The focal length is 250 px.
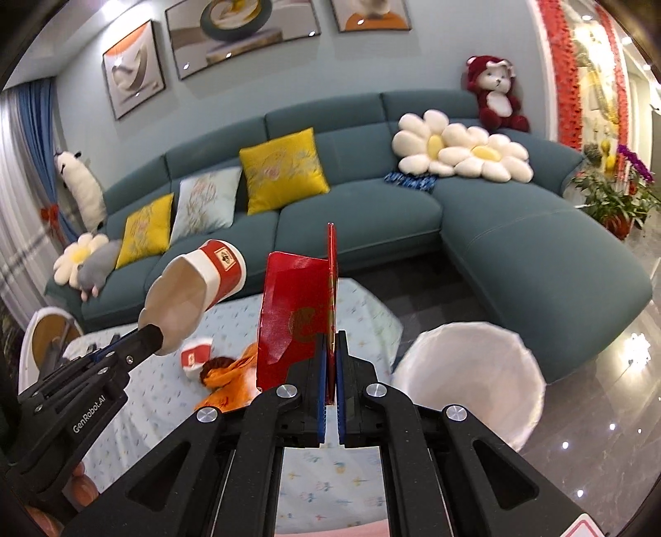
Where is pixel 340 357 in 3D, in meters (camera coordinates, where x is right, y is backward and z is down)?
(0.003, -0.103, 0.033)

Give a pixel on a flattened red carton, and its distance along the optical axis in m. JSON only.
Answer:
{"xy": [297, 314], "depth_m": 0.137}

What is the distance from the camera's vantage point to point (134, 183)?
1314 millimetres

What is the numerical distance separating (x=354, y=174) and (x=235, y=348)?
113.3 centimetres

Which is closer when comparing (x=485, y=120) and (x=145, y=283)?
(x=145, y=283)

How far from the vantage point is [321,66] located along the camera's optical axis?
1.188 meters

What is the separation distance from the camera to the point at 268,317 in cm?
14.0

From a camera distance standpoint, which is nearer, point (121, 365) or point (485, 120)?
point (121, 365)

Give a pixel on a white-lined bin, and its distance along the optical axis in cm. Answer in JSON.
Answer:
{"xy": [471, 376], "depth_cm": 46.6}

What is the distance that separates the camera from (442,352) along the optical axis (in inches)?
17.65

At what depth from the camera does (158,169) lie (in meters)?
1.312

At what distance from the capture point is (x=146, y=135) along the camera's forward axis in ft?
4.047

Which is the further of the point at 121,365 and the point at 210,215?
the point at 210,215

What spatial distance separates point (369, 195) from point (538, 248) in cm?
73.2

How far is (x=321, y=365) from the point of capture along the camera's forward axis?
96mm

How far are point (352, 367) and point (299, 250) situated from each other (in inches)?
35.46

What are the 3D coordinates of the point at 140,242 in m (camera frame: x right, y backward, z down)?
(-1.106, -1.166, -0.203)

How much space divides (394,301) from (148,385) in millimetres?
1004

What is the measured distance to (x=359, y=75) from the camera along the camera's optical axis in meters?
1.241
